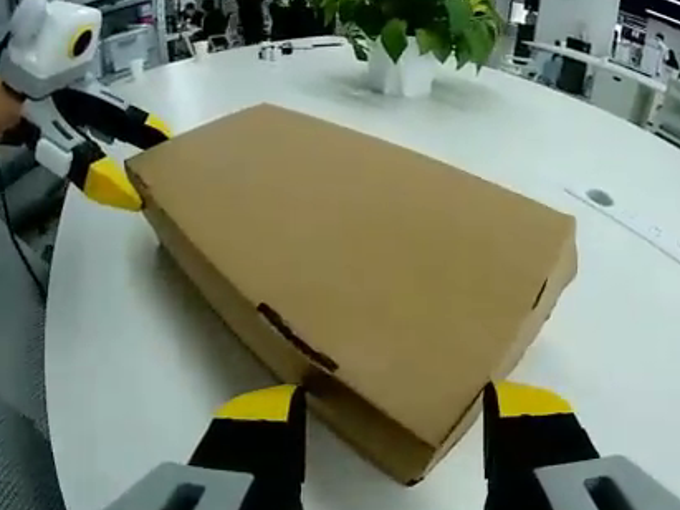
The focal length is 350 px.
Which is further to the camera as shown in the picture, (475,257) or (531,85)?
(531,85)

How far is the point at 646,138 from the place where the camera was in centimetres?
55.2

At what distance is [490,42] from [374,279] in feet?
2.02

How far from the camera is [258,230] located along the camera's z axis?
0.529 feet

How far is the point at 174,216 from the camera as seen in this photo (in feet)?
0.58

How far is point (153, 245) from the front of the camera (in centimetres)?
30.6

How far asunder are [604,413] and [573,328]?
73 mm

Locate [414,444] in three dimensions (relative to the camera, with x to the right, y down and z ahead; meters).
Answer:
(0.020, 0.056, 0.091)

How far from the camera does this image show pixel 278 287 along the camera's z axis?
0.13 meters

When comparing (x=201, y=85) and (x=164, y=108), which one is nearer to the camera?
(x=164, y=108)

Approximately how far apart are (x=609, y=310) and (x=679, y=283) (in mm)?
121

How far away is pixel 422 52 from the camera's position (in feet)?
1.69

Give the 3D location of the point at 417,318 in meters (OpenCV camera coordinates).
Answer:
(0.026, 0.022, 0.117)

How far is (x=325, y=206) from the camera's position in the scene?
17.2 cm

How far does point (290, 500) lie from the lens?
0.217 feet

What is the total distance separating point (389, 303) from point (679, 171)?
729mm

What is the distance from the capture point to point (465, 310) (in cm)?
11.8

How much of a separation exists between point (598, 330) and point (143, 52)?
2415 millimetres

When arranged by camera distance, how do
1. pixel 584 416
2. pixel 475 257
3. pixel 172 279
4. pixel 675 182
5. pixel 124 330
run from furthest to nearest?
1. pixel 675 182
2. pixel 172 279
3. pixel 124 330
4. pixel 584 416
5. pixel 475 257

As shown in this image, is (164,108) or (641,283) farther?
(164,108)

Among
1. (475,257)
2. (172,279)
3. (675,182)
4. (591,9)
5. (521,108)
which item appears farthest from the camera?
(591,9)

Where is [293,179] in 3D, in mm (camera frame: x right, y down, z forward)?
(-27, -42, 195)

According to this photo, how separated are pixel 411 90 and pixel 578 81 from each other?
4540mm
